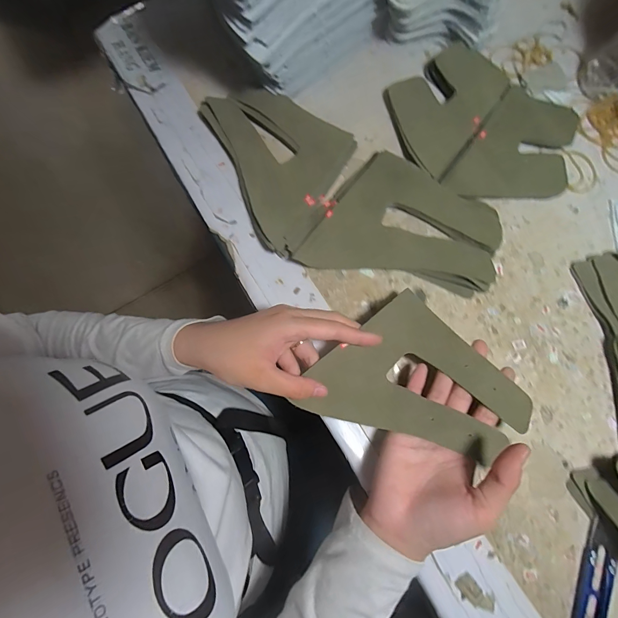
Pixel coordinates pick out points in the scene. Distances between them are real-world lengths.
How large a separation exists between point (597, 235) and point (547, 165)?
0.09 meters

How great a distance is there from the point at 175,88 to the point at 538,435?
51.5 centimetres

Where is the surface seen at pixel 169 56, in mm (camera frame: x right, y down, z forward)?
(-167, -301, 395)

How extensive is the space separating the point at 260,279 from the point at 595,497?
13.25 inches

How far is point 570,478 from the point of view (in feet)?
0.92

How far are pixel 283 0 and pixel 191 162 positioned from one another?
0.548 ft

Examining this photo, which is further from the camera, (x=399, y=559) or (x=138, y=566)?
(x=399, y=559)

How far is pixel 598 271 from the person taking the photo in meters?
0.31

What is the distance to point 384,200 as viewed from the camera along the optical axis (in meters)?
0.33

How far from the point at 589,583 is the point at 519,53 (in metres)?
0.51

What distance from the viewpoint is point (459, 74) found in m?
0.35

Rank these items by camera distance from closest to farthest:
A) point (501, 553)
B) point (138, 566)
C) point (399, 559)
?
1. point (138, 566)
2. point (399, 559)
3. point (501, 553)

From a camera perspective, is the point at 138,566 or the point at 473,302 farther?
the point at 473,302

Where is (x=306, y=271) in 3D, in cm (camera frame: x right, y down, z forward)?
(-0.2, -3.7, 32.7)

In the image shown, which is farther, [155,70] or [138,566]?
[155,70]

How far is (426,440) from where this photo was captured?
0.858 feet

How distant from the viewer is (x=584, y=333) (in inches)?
12.05

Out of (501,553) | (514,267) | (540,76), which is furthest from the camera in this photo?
(540,76)

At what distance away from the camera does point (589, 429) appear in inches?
11.37

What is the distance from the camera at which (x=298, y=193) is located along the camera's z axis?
1.084 feet

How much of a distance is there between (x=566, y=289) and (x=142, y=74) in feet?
1.68

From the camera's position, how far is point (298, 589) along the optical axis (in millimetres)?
266

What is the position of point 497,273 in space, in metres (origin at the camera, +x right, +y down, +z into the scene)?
(0.183, -0.034, 0.323)
